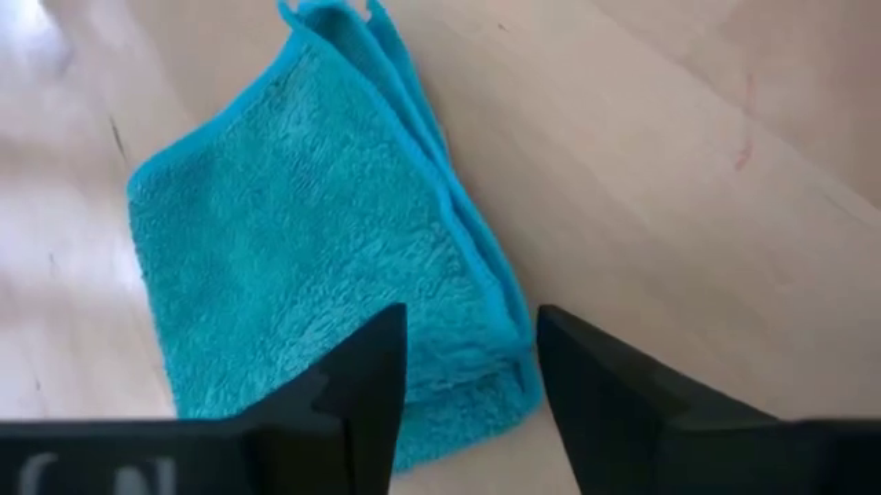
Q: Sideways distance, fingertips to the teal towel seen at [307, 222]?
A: 2.3 inches to the left
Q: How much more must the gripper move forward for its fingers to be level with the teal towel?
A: 2.1 inches
